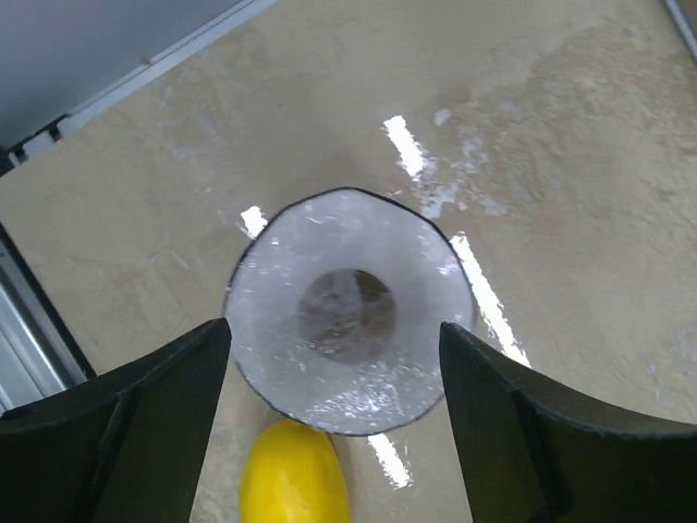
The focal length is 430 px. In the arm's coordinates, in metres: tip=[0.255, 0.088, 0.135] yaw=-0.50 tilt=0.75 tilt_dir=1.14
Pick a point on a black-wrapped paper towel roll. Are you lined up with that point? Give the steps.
Black-wrapped paper towel roll: pixel (349, 311)
Where the gripper would land, going straight down: (337, 322)
Error right in the picture: about 0.004 m
Error up in the picture: about 0.005 m
Picture right, in the arm's axes = (cos(yaw), sin(yaw)) = (cos(-0.50), sin(-0.50)) = (0.878, -0.479)
Picture up, in the arm's axes = (-sin(yaw), cos(yaw)) = (0.479, 0.878)
Move = error right * picture right + error up * picture up = 0.004 * (0.878, -0.479) + 0.005 * (0.479, 0.878) = (0.006, 0.002) m
Goal = tip + move = (0.255, 0.088) + (0.006, 0.002) = (0.261, 0.090) m
Distance to move = sqrt(0.006^2 + 0.002^2) = 0.006 m
Lined up (within 0.02 m)? 0.006 < 0.02, so yes
